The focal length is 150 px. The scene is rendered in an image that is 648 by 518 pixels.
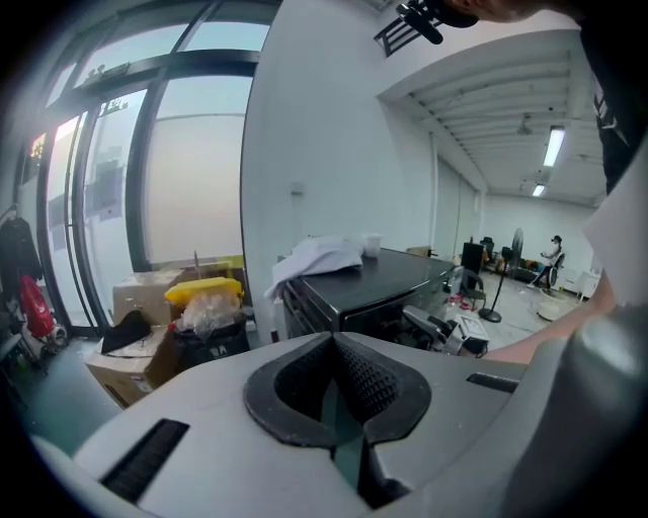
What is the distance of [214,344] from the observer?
0.552 meters

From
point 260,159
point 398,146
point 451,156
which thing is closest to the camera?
point 260,159

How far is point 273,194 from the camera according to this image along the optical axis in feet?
3.144

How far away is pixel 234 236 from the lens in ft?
3.790

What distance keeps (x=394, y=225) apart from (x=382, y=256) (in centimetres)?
107.8

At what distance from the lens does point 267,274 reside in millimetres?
1054

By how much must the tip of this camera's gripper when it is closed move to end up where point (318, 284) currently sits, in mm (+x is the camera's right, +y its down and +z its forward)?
(-29, 8, 227)

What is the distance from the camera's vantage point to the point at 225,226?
3.620 feet

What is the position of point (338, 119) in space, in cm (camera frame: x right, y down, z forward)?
(9.0, -113.5, 101.6)

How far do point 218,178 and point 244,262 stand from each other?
720mm

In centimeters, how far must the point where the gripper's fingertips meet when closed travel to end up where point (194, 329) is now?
77.9

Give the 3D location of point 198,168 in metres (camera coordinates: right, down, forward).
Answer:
(-1.013, -0.700, 0.897)

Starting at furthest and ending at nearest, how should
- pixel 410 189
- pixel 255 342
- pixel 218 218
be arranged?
pixel 410 189 > pixel 255 342 > pixel 218 218

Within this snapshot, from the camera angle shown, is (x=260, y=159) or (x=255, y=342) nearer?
(x=260, y=159)

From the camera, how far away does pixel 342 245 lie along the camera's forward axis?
45.0 centimetres

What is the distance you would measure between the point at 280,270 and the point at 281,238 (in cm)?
67.1

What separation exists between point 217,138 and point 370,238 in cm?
142.2

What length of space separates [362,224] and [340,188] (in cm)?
37.9

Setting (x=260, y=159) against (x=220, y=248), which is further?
(x=220, y=248)

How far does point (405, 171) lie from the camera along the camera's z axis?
1.497 meters

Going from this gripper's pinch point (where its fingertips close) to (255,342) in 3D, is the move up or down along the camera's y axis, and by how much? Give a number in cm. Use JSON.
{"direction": "down", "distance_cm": 71.2}

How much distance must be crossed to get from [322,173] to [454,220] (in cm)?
324.4

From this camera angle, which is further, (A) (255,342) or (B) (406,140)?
(B) (406,140)

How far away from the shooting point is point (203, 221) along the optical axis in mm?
1011

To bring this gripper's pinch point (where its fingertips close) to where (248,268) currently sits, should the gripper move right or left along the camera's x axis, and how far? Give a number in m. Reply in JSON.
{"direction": "left", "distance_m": 0.548}

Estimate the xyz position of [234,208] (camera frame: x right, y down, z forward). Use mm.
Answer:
(-757, -392, 1106)

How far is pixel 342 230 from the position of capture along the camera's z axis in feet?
4.170
